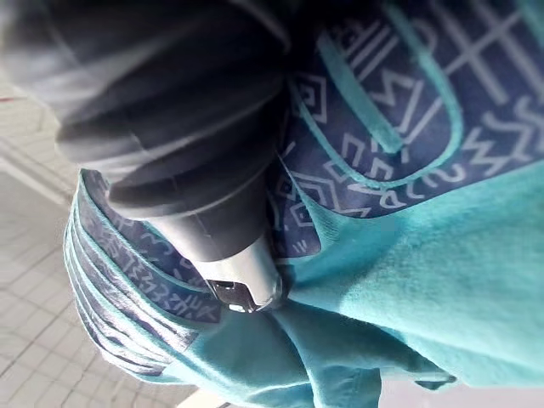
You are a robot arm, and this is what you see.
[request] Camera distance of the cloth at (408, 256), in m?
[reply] 0.064m
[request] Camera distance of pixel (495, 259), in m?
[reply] 0.053m
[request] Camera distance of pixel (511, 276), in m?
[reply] 0.050m
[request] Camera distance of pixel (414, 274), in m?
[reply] 0.065m
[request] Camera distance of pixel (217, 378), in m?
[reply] 0.102m
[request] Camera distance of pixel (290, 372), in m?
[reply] 0.105m
